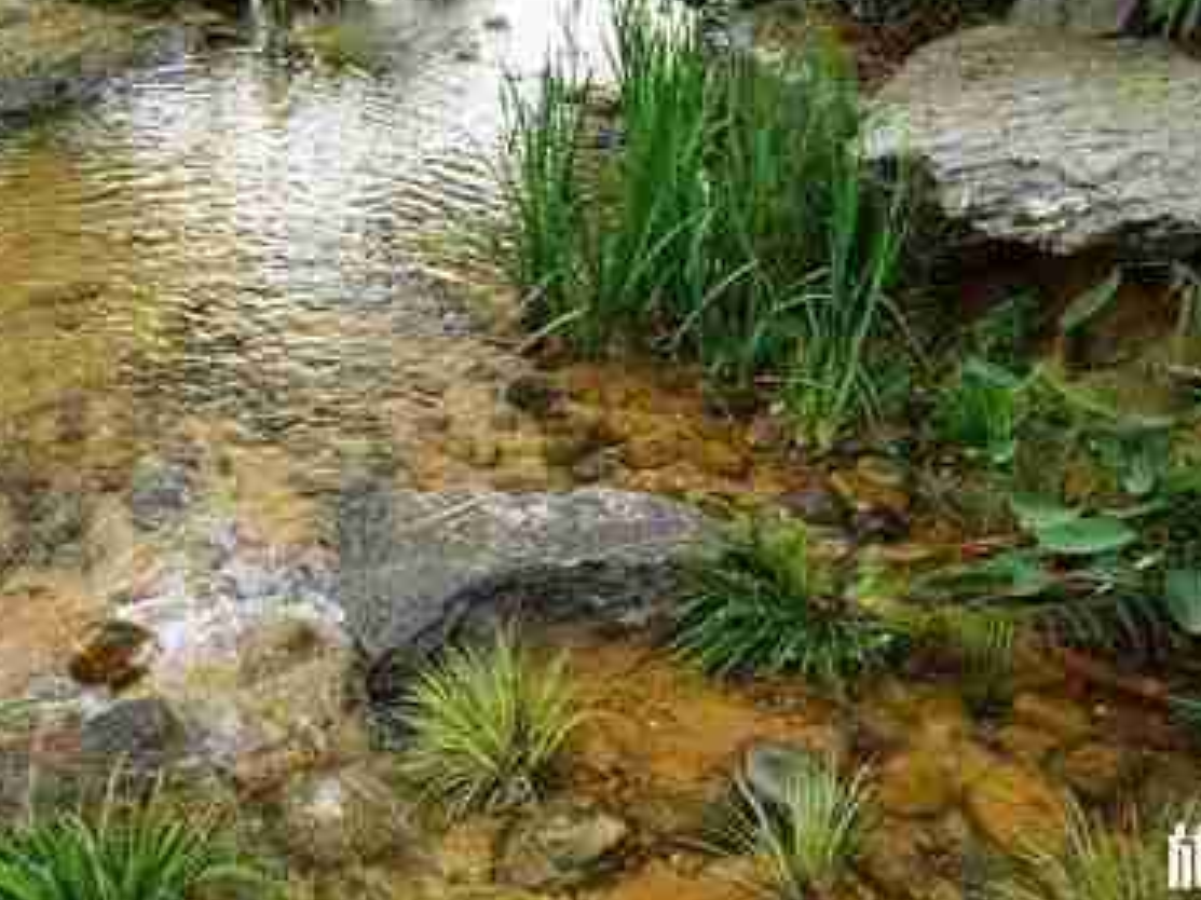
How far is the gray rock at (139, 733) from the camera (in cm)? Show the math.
Opposite edges: (82, 733), (184, 733)
Actual size ≈ 15.1 cm
Size in pixels = 184 - 82 = 102 px
Focal length ≈ 1380 px
Depth = focal length * actual size / size in pixels = 1380 * 15.1 / 102 = 204.3 cm
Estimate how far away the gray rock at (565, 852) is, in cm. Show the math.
Opposite edges: (500, 848), (625, 847)
Actual size ≈ 16.4 cm
Size in pixels = sqrt((625 - 500)^2 + (848 - 847)^2) = 125 px
Depth = focal length * actual size / size in pixels = 1380 * 16.4 / 125 = 181.1 cm
